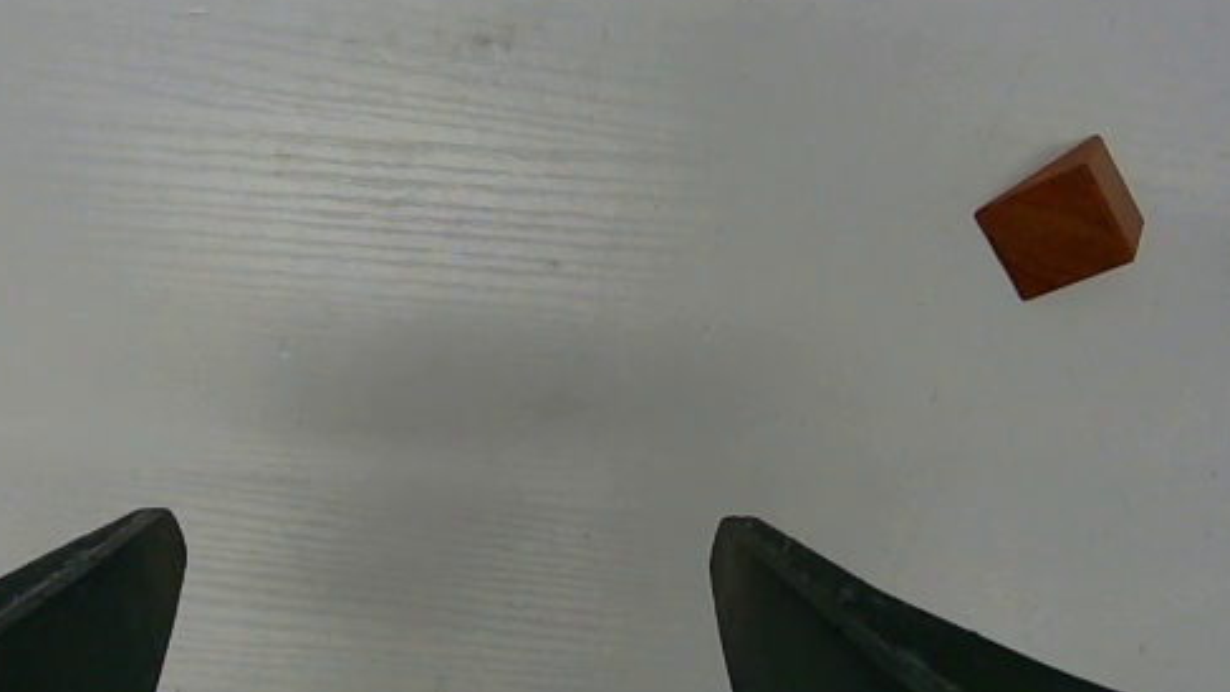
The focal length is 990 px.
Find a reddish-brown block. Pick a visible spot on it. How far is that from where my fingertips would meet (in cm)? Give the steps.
Where the fingertips would meet: at (445, 535), depth ≈ 14.9 cm
Reddish-brown block: at (1062, 228), depth ≈ 25.7 cm
Ahead = object depth - fingertip depth = 25.7 - 14.9 = 10.8 cm
Right of the fingertips ≈ 15.8 cm
Down from the fingertips ≈ -6.8 cm
Total distance = √(ahead² + right² + down²) = √(10.8² + 15.8² + (-6.8)²) = 20.3 cm
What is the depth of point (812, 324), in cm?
26.9
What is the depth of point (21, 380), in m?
0.259
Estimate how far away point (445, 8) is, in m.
0.253
